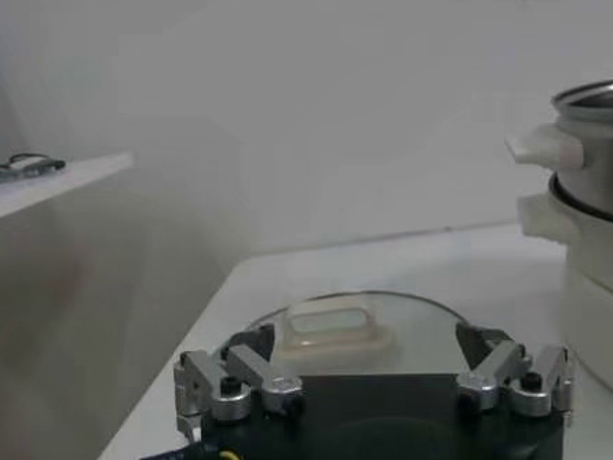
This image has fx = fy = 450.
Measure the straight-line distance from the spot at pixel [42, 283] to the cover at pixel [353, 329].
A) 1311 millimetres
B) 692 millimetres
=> B
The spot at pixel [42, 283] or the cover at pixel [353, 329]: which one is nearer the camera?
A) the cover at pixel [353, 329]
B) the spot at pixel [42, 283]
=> A
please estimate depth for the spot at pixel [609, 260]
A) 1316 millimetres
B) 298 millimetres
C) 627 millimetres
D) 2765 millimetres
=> B
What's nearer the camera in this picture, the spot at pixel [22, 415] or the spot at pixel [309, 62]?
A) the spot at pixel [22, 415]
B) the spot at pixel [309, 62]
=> B
